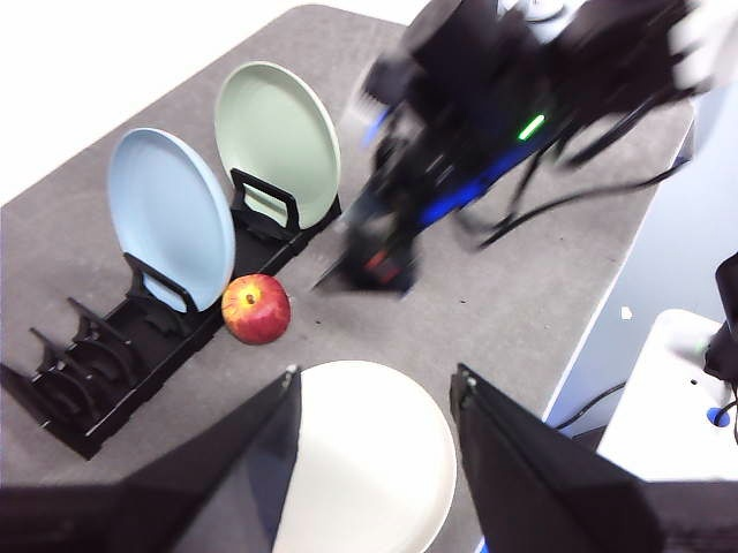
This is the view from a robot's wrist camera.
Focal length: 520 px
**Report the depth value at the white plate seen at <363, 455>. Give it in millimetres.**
491 mm

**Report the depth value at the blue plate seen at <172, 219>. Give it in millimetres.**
572 mm

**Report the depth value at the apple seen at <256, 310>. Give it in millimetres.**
536 mm

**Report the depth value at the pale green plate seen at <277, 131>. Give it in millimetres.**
641 mm

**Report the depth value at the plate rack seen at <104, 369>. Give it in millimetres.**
550 mm

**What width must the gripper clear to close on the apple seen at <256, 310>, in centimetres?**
7.1 cm

